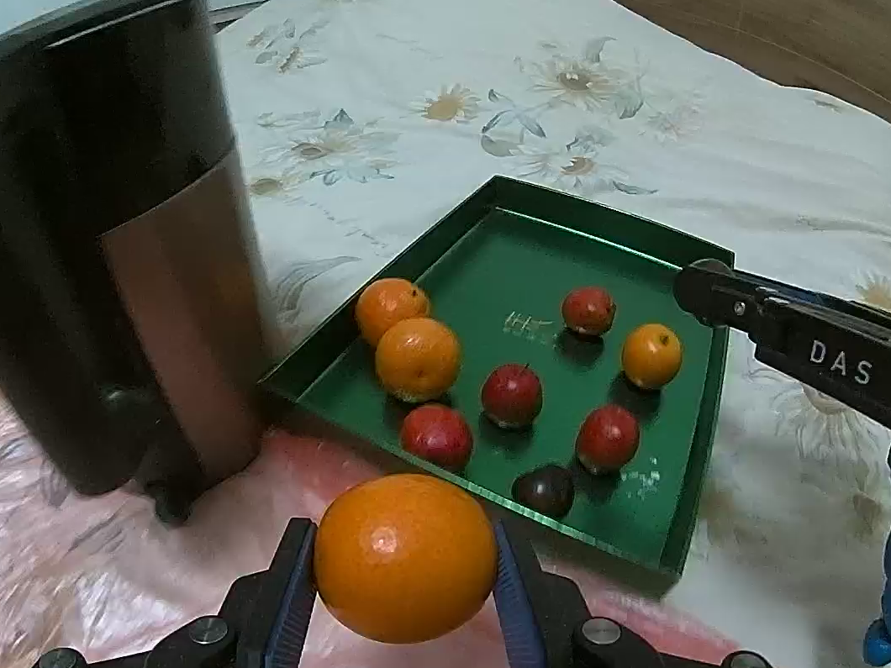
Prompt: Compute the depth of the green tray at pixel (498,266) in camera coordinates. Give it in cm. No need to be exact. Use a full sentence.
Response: The green tray at pixel (498,266) sits 38 cm from the camera.

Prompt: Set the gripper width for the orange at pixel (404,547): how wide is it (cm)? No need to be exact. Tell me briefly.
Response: In reality, the orange at pixel (404,547) is 4 cm wide.

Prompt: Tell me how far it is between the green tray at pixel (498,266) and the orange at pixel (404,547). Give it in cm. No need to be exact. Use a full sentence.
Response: The vector from the green tray at pixel (498,266) to the orange at pixel (404,547) has a length of 31 cm.

